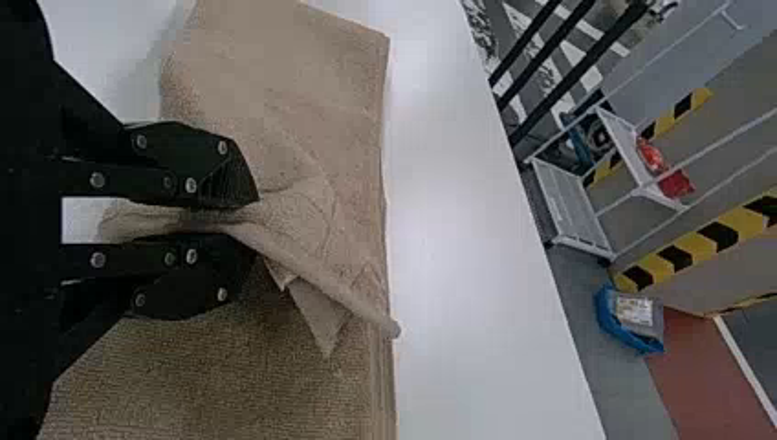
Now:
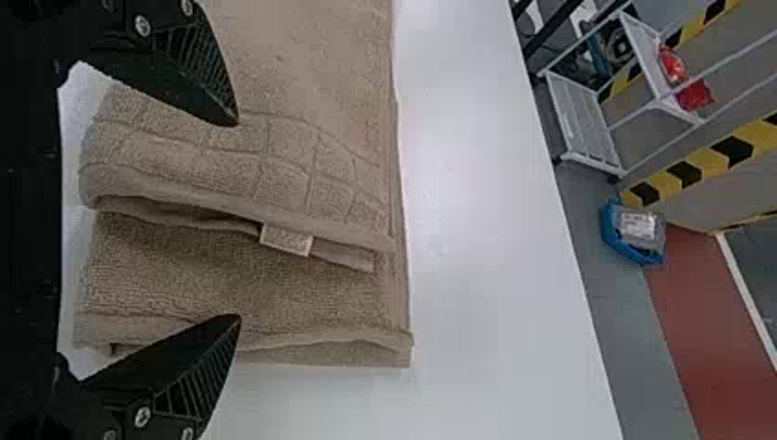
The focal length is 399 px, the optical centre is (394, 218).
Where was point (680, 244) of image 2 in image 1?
[680, 329]
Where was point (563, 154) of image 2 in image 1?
[554, 238]
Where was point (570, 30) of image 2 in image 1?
[552, 121]
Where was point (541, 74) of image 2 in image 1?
[528, 161]
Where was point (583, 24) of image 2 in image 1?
[563, 116]
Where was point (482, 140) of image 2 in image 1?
[482, 258]
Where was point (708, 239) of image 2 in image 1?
[706, 323]
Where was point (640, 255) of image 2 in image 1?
[641, 342]
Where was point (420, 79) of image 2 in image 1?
[417, 196]
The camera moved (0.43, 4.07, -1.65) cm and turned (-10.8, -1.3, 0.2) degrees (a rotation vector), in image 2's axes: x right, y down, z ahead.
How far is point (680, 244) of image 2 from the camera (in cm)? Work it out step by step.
In image 1: (680, 329)
Lens distortion: small
With the camera's turn undone = (680, 329) rotated by (10.8, 1.3, -0.2) degrees = (684, 251)
Disparity in y = 251 − 244 = 7 px, too small to triangulate
Estimated depth ≈ 210.1 cm
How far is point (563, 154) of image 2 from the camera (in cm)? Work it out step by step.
In image 1: (554, 238)
Lens distortion: small
With the camera's turn undone = (554, 238) rotated by (10.8, 1.3, -0.2) degrees = (566, 162)
Disparity in y = 162 − 154 = 8 px, too small to triangulate
Estimated depth ≈ 184.4 cm
